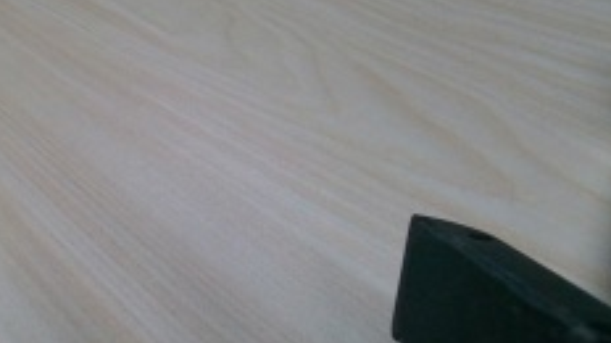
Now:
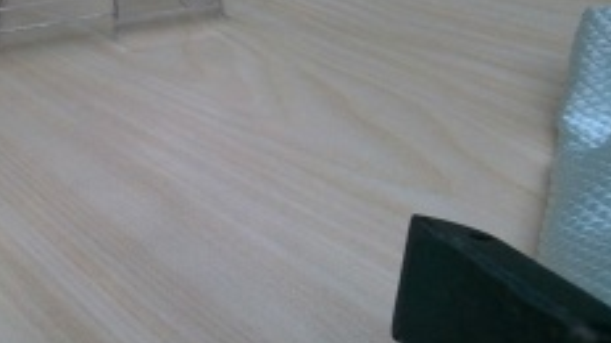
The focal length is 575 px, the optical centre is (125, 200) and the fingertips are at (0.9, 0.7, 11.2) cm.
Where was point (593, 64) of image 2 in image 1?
out of view
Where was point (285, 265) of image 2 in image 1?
[337, 268]
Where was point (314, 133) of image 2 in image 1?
[367, 128]
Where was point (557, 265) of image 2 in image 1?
out of view
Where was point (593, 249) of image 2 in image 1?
out of view
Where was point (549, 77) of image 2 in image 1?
out of view
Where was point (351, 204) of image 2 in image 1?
[407, 205]
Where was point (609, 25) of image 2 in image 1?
out of view
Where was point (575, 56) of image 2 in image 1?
out of view
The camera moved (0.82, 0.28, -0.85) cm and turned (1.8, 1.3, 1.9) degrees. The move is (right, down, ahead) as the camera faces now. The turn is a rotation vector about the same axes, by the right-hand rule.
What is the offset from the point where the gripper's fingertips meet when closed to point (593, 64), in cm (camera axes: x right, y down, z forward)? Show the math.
Same point in image 1: out of view, so can't triangulate
Depth by eye ≈ 16.4 cm
Right of the camera ≈ 13.5 cm
Down from the camera ≈ -3.9 cm
From the fingertips = (right, down, depth) - fingertips = (13.5, -3.9, 16.4) - (0.9, 0.7, 11.2) = (12.6, -4.6, 5.2) cm
Is that point where the fingertips would close? no
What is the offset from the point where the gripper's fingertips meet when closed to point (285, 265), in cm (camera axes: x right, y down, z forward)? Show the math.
Same point in image 1: (337, 268)
Lens distortion: small
Without the rotation = (337, 268) rotated by (-1.8, -1.3, -1.9) degrees = (326, 279)
Disparity in x = 326 - 285 = 41 px
Pixels from centre = 326 - 125 = 201 px
Depth = (focal length · move right - pixels from centre · move ahead) / disparity = (575 · 0.82 - 201 · (-0.85)) / 41 = (471.5 - (-170.85)) / 41 = 642.35 / 41 = 15.7 cm
Right of the camera = (x - centre x) · depth / focal length = (285 - 125) · 15.7 / 575 = 4.4 cm
Down from the camera = (y - centre y) · depth / focal length = (265 - 200) · 15.7 / 575 = 1.8 cm
From the fingertips = (right, down, depth) - fingertips = (4.4, 1.8, 15.7) - (0.9, 0.7, 11.2) = (3.5, 1.1, 4.5) cm
Is that point where the fingertips would close? no
